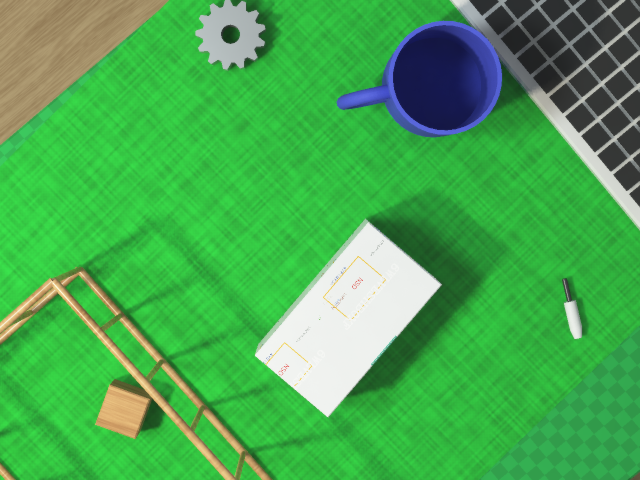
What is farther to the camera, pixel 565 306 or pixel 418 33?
pixel 565 306

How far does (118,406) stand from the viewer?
1.167 metres

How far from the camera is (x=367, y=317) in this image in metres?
1.123

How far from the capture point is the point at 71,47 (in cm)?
191.1

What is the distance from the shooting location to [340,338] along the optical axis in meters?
1.124

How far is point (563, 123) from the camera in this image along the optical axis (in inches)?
46.29

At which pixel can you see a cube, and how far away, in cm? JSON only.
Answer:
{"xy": [124, 409], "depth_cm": 116.7}

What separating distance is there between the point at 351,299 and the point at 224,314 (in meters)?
0.122

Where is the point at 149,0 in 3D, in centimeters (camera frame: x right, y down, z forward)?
(-20.8, -29.2, 190.8)

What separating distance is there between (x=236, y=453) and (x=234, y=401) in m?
0.040

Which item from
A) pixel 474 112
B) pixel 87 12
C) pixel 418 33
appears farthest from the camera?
pixel 87 12

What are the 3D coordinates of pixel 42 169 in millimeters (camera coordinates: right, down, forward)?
(-211, -54, 1191)

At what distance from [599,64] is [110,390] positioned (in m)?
0.440

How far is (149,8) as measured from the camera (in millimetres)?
1909

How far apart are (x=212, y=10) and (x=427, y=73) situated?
0.169 m

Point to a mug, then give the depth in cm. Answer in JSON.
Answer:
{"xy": [436, 81], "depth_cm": 118.4}

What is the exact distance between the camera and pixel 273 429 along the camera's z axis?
1.201 meters

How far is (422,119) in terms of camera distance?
1185 millimetres

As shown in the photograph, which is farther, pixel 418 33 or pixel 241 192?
pixel 241 192
